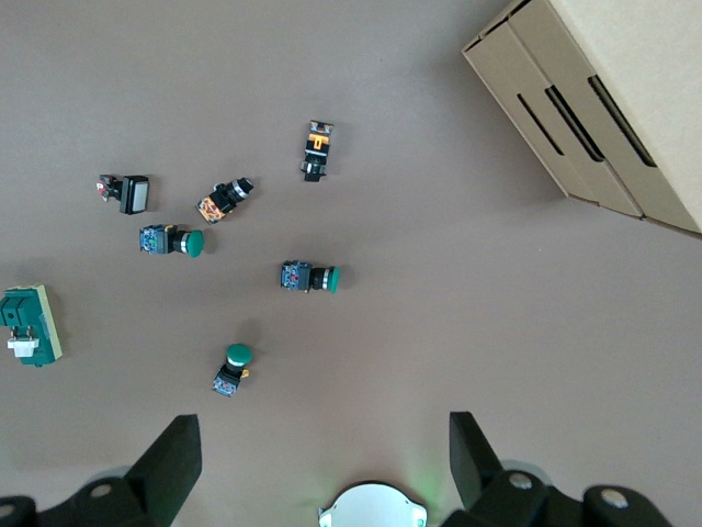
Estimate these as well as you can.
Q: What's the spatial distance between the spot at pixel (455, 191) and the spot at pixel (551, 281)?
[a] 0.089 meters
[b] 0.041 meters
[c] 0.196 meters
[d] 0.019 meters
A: c
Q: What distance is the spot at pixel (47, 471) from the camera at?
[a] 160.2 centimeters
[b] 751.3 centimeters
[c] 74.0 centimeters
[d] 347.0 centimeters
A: c
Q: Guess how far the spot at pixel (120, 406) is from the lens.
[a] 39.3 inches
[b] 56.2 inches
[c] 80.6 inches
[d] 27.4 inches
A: d
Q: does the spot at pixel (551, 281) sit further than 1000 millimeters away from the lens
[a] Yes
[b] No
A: b
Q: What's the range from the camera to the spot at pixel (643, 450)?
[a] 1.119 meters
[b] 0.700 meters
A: b
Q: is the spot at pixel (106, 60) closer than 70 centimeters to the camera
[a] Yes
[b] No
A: a
